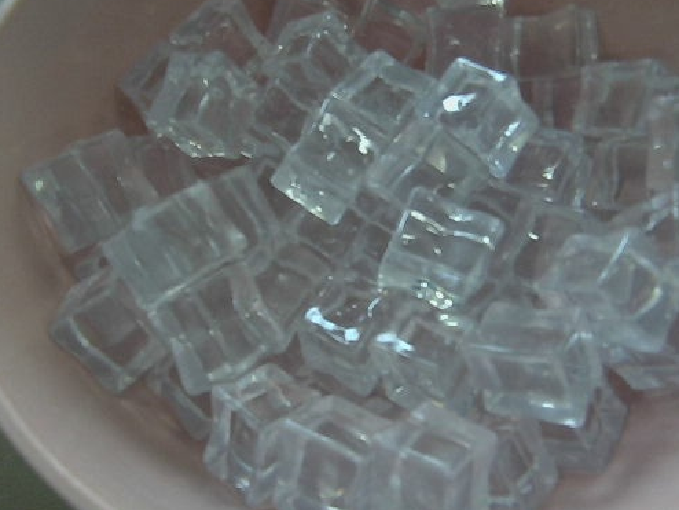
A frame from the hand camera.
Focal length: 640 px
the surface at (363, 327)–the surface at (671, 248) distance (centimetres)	7.8
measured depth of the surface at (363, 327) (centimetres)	17.1
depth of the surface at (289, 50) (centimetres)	19.2
